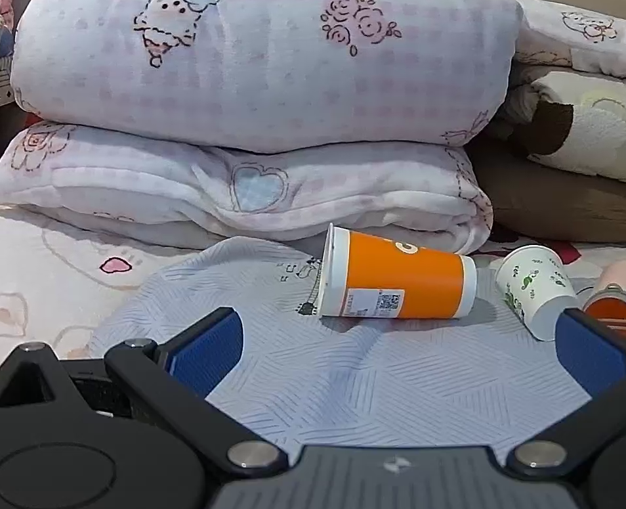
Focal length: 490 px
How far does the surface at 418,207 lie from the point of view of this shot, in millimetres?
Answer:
That's 525 mm.
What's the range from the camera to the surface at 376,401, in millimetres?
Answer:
It's about 345 mm away.
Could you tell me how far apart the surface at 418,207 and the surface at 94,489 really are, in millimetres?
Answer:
Roughly 498 mm.
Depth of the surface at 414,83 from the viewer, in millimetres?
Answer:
It's 484 mm away.
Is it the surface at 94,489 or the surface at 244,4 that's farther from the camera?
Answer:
The surface at 244,4, I'd say.
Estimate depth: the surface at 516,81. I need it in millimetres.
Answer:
The surface at 516,81 sits about 664 mm away.
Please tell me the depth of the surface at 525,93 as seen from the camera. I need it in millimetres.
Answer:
Around 631 mm.
